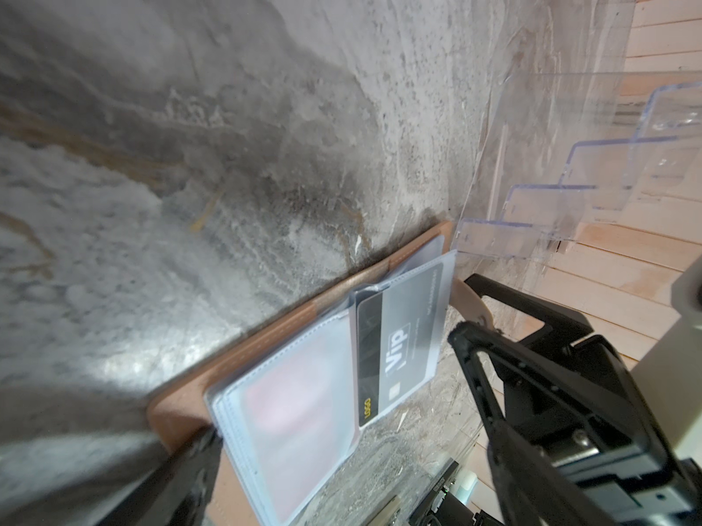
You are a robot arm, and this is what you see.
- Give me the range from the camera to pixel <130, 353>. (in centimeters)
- approx. 7.2 centimeters
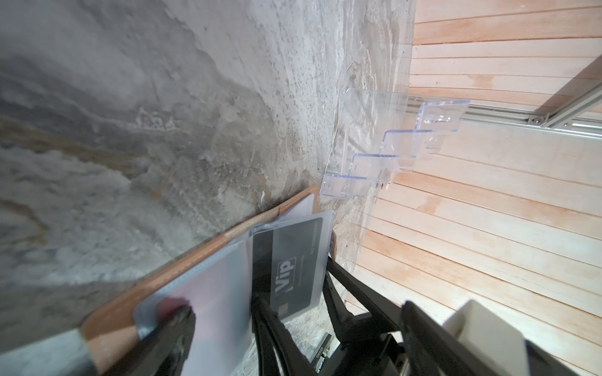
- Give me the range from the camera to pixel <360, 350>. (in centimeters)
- approx. 16.0 centimeters
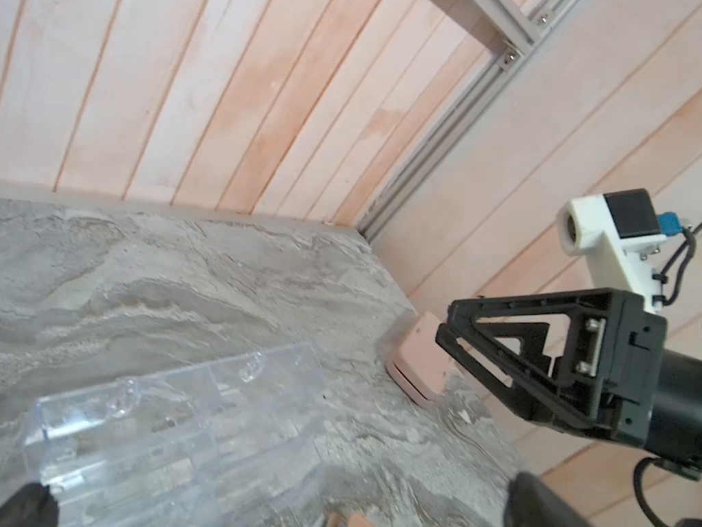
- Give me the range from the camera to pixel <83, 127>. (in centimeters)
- approx. 40.9 centimeters
